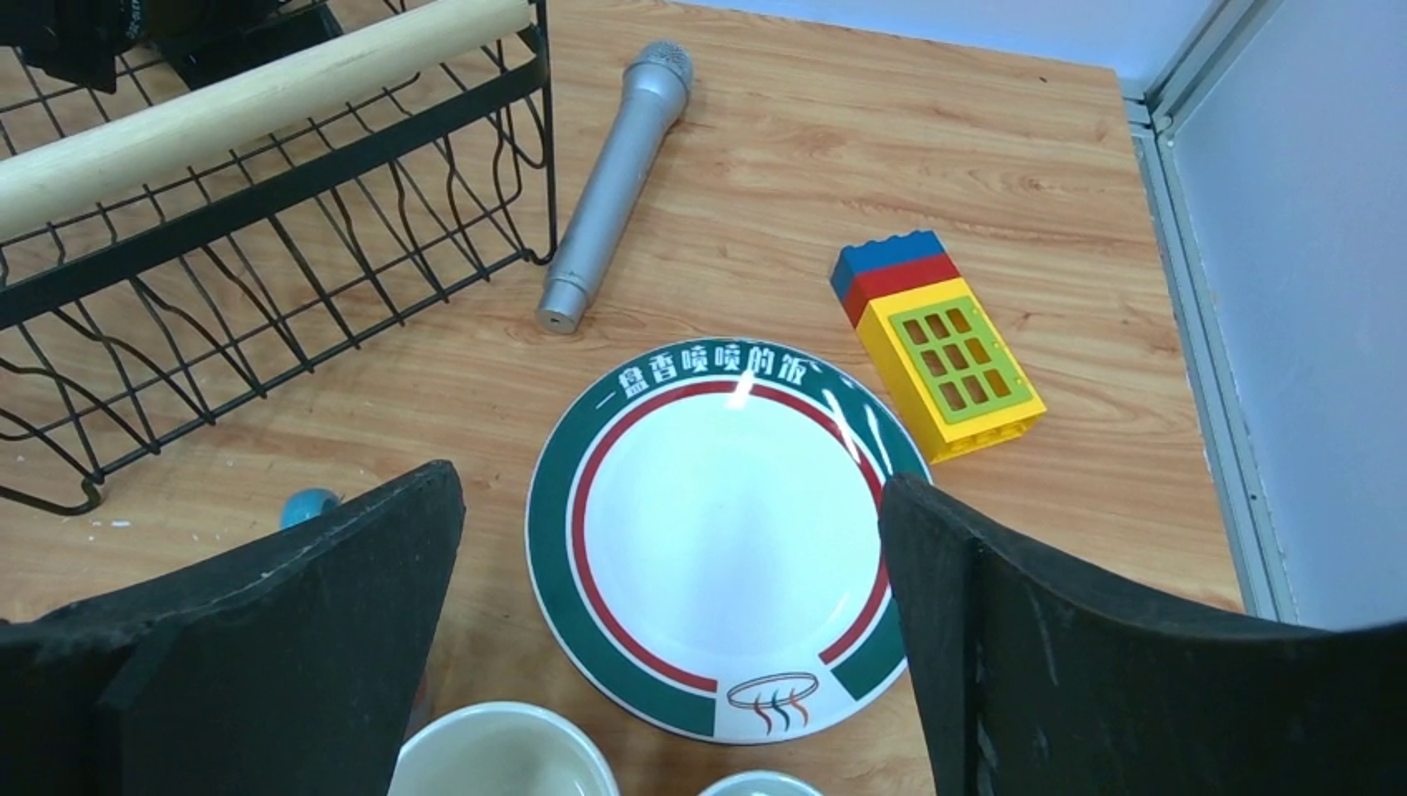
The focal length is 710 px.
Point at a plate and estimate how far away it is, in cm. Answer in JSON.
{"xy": [725, 451], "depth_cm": 37.4}
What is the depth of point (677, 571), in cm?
34.5
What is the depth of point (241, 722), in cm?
7.8
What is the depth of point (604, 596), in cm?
33.1
